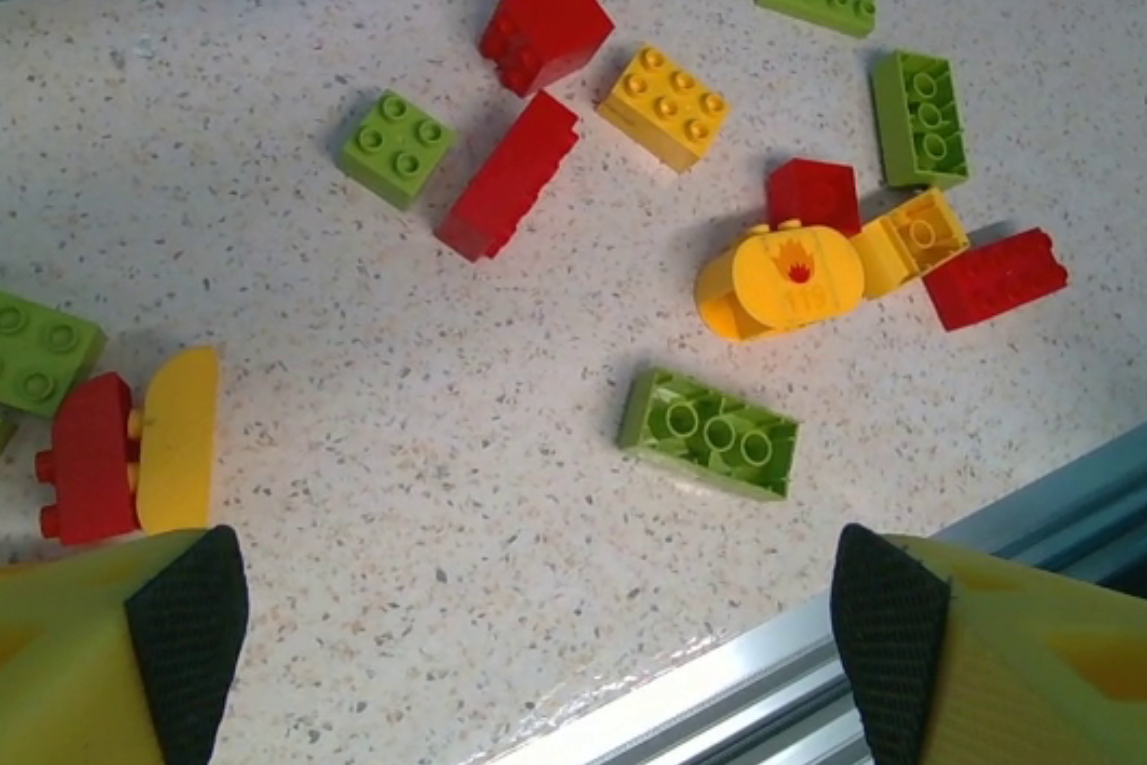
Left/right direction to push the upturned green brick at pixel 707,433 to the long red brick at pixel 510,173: left.
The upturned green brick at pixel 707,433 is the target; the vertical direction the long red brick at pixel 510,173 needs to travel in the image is down.
